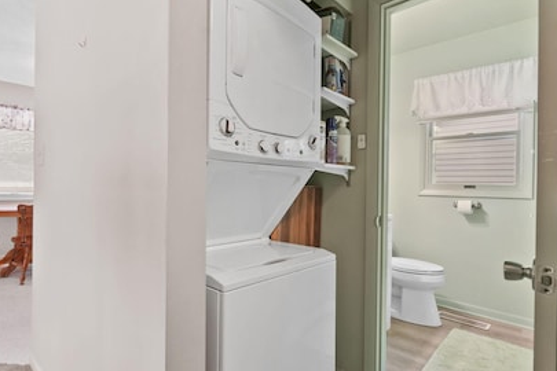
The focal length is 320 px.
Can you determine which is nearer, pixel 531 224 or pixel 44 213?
pixel 44 213

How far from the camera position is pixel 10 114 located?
447cm

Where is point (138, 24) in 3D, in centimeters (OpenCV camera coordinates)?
(-41, -47, 94)

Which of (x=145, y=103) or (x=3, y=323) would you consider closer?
(x=145, y=103)

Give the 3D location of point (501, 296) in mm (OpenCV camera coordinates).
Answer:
(1875, 938, 2757)

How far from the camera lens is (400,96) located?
3.40 m

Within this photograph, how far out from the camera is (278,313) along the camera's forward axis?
117 cm

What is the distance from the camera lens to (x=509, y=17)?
268cm

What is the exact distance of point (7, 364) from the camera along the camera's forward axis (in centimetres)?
197

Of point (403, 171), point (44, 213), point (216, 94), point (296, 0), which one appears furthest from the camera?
point (403, 171)

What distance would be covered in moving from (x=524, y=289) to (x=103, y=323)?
9.91ft

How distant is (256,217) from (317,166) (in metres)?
0.40

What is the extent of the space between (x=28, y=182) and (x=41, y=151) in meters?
3.93

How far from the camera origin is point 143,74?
2.99 ft

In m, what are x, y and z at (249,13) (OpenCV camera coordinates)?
(-0.11, -0.64, 1.22)

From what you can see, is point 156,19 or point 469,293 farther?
point 469,293

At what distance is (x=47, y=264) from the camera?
1.65m

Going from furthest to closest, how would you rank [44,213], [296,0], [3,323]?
[3,323]
[44,213]
[296,0]

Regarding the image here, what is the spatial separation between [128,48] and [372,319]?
5.66 ft

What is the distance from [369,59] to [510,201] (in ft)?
6.25

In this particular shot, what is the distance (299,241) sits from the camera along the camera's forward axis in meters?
2.04

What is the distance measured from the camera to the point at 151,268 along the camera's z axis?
0.85 m

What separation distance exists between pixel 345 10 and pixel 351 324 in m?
1.83
